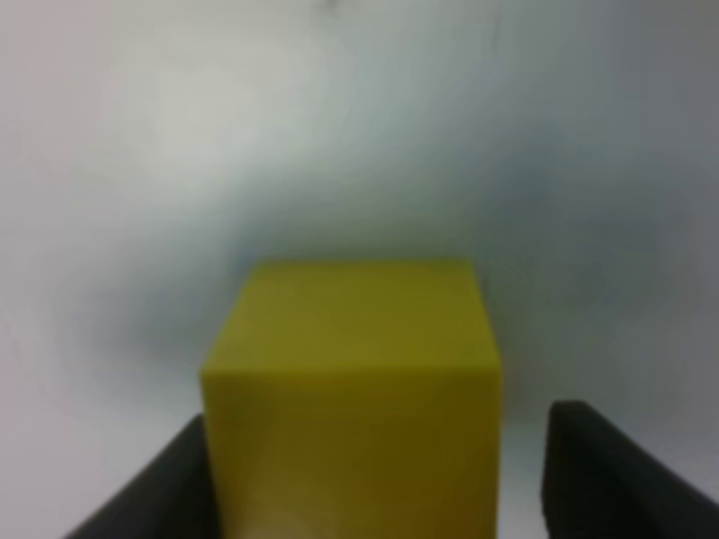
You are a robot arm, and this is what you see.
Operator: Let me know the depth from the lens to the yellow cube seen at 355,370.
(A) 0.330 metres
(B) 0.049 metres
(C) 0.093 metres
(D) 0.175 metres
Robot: C
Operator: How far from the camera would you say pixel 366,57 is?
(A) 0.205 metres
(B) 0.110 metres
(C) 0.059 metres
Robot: B
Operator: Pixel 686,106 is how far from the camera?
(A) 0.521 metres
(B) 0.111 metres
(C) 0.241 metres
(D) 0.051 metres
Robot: B
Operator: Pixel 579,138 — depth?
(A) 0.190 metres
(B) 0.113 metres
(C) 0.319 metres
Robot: B
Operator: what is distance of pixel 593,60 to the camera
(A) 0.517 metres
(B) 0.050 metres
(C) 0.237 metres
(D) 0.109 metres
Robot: D
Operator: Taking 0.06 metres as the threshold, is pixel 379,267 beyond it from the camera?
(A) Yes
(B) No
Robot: A
